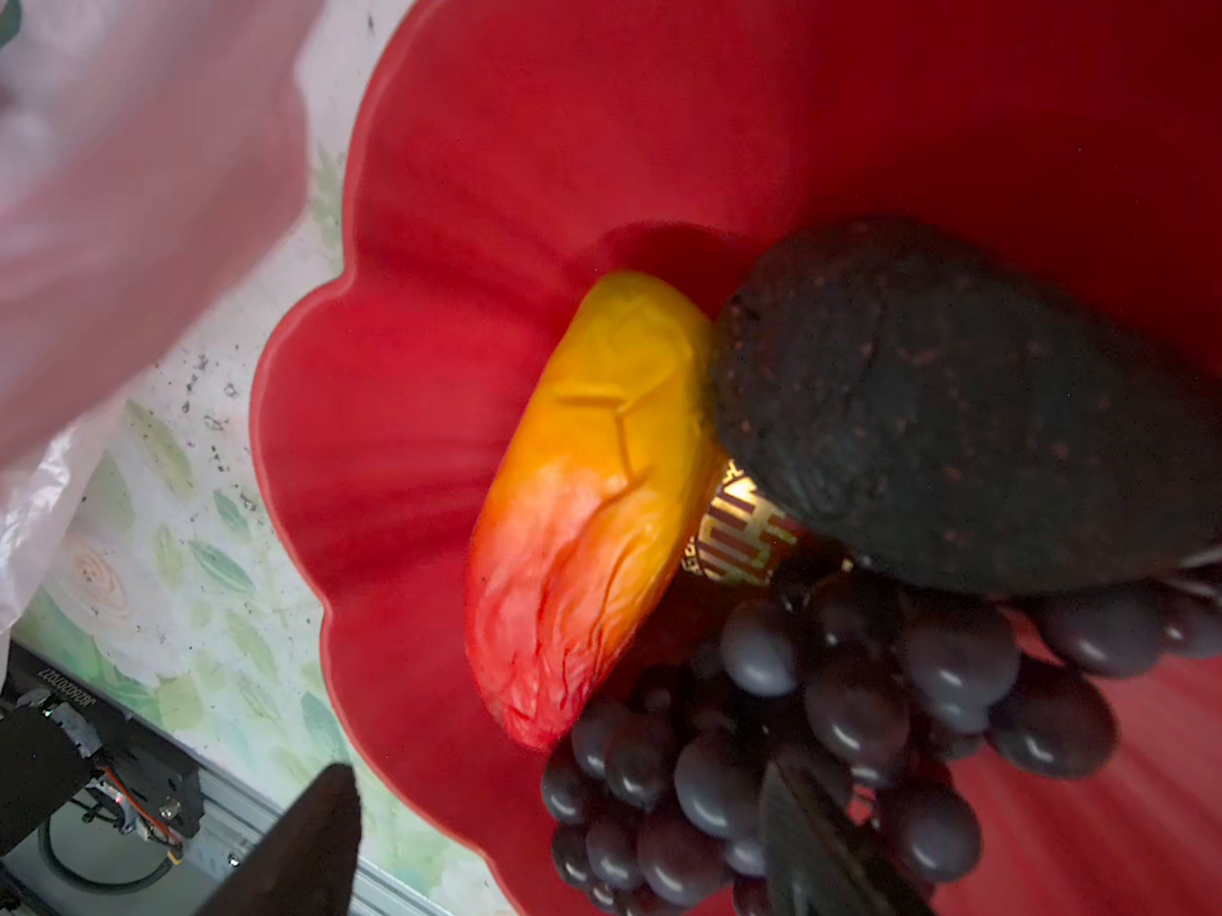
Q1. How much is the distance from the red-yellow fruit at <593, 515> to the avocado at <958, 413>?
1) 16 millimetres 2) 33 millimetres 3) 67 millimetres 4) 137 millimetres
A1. 3

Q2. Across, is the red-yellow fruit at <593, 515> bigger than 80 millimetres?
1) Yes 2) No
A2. 2

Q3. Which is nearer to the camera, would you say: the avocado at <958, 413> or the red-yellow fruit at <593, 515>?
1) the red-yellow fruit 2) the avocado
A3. 2

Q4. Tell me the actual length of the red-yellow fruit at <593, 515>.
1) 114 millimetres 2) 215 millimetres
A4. 1

